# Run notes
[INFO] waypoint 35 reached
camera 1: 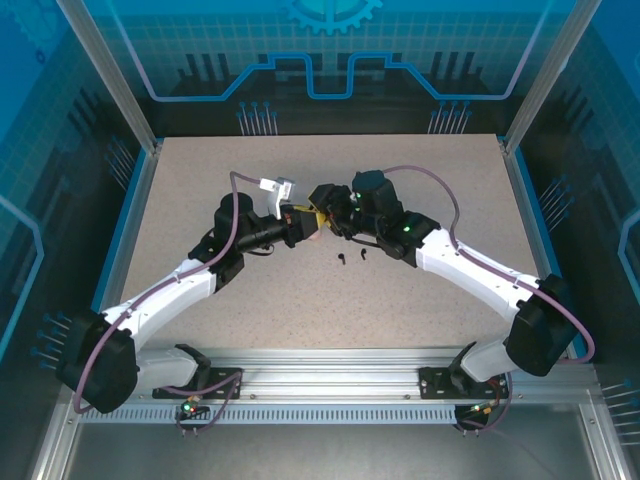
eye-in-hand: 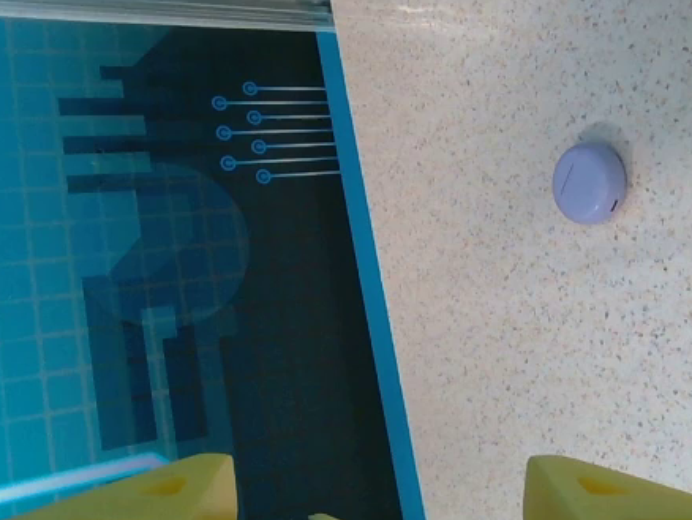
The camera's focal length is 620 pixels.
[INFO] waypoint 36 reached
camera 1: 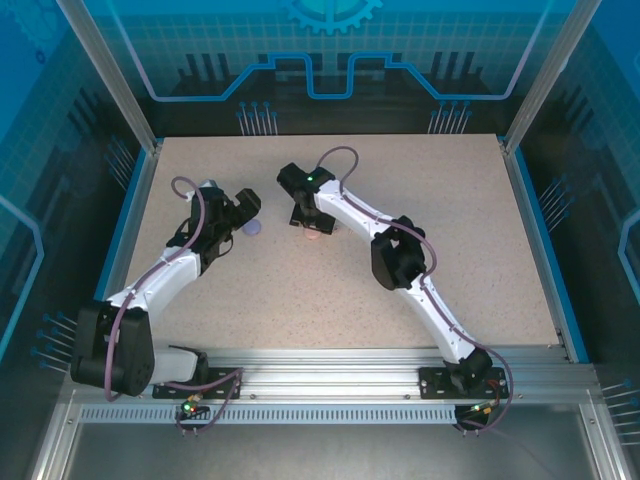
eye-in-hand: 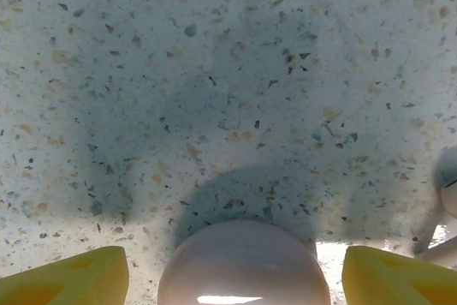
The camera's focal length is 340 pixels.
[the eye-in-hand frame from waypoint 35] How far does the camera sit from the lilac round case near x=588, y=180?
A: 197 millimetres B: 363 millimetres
B

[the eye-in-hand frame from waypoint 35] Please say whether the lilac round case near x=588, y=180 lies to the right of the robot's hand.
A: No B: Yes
B

